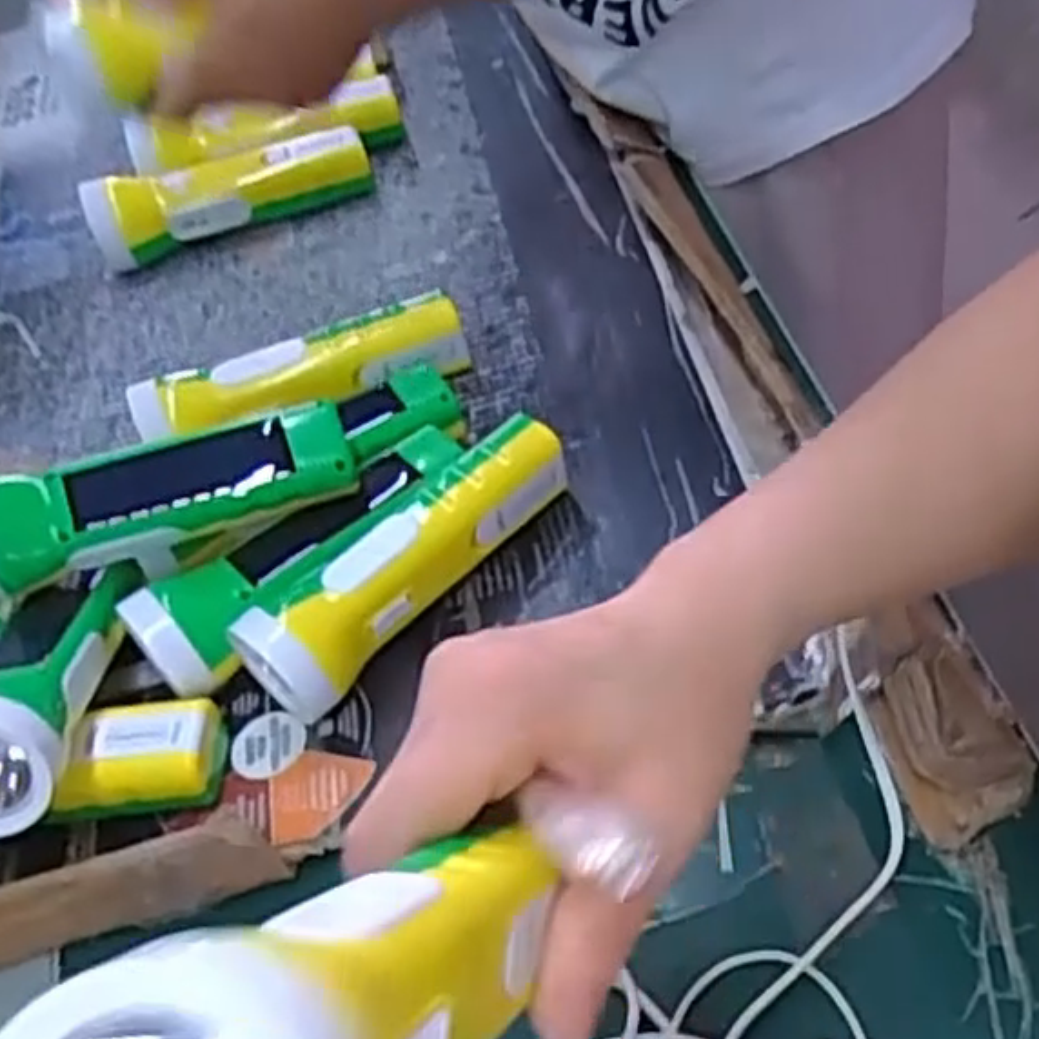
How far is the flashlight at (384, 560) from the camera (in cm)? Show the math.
Opposite edges: (262, 686), (544, 423)
True size ≈ 17.2 cm
Size in the image = sqrt((544 - 262)^2 + (686 - 423)^2) = 386 px
Focal length ≈ 1170 px
Distance from the camera = focal length * true size / size in the image = 1170 * 17.2 / 386 = 52.1 cm
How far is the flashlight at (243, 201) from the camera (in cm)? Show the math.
Opposite edges: (88, 232), (370, 161)
True size ≈ 17.8 cm
Size in the image = sqrt((370 - 88)^2 + (232 - 161)^2) = 291 px
Distance from the camera = focal length * true size / size in the image = 1170 * 17.8 / 291 = 71.6 cm
